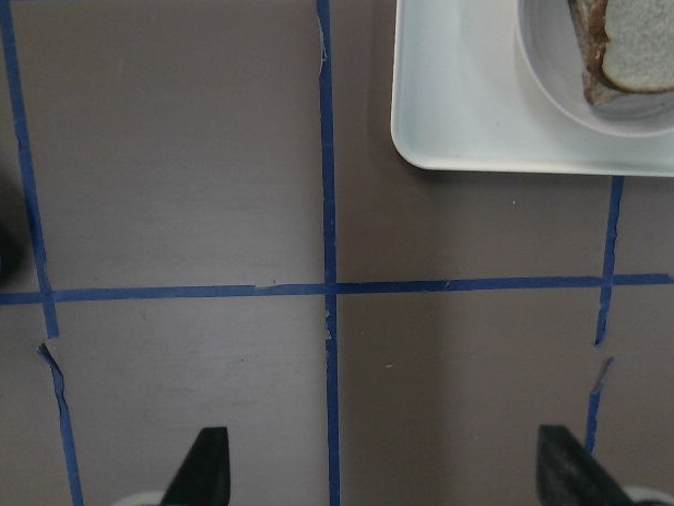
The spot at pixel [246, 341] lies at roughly 44.0 cm from the camera.
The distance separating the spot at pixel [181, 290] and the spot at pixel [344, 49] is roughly 23.5 cm.
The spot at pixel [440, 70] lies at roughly 39.5 cm from the camera.
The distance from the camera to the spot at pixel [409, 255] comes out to 42.8 cm.
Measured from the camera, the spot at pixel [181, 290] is 42.9 cm away.
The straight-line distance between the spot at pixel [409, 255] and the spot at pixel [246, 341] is 15.9 cm.
